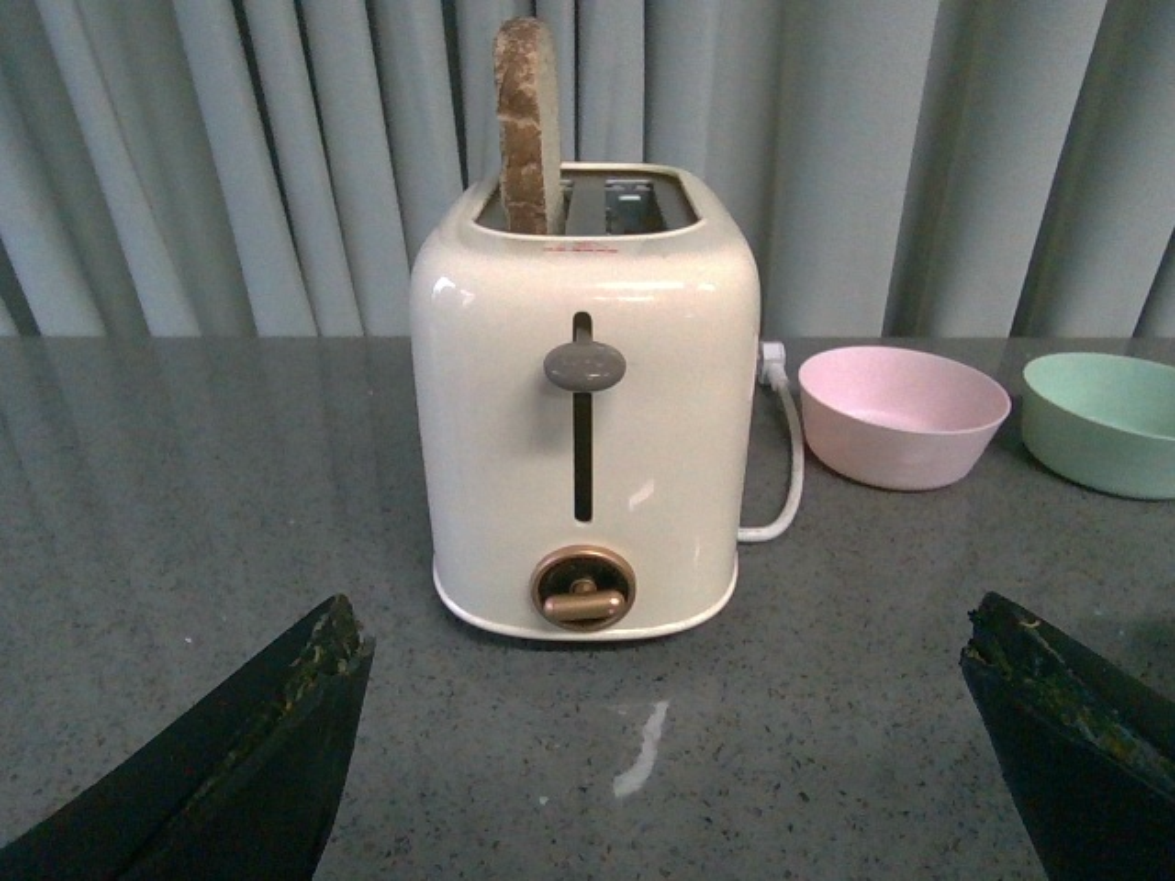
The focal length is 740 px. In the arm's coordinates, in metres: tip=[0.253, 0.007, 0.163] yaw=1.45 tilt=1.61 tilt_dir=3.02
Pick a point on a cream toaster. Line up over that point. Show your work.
Cream toaster: at (584, 406)
Going straight down, the gripper lands: below the image
Offset right in the image ≈ -0.008 m
Offset up in the image ≈ 0.133 m
Image right, in the arm's axes = (cos(yaw), sin(yaw)) = (cos(1.45), sin(1.45)) = (0.121, 0.993)
Image up, in the arm's axes = (-sin(yaw), cos(yaw)) = (-0.993, 0.121)
Move = offset right * image right + offset up * image up = -0.008 * (0.121, 0.993) + 0.133 * (-0.993, 0.121) = (-0.133, 0.008) m
Target = tip + move = (0.253, 0.007) + (-0.133, 0.008) = (0.120, 0.015) m
Length of the move = sqrt((-0.133)^2 + 0.008^2) = 0.133 m
Already lined up (within 0.02 m)? 0.133 >= 0.02, so no
